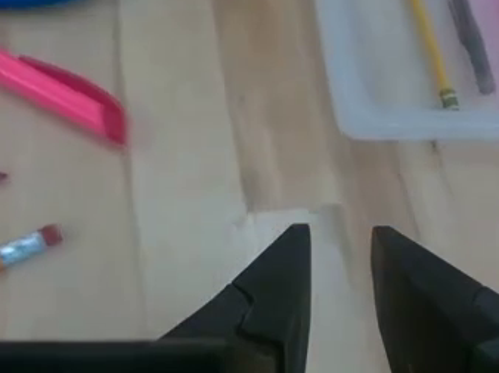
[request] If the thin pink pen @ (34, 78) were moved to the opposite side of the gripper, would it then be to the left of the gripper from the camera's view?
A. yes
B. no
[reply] B
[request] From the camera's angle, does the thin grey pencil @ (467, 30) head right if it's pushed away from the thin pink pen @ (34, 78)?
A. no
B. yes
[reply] B
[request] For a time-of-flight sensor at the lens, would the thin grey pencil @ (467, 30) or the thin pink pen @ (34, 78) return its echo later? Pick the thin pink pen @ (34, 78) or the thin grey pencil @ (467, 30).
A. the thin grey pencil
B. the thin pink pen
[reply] A
